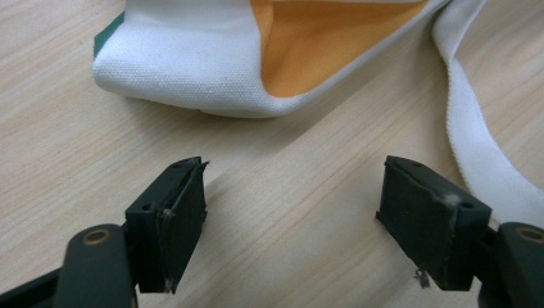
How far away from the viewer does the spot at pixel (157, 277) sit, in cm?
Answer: 6.6 cm
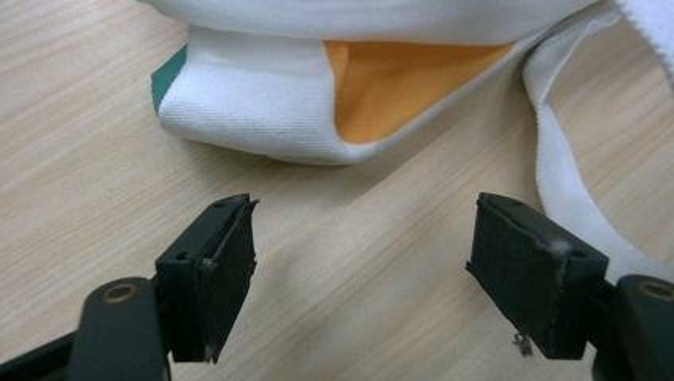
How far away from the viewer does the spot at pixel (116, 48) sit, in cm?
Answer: 16.6 cm
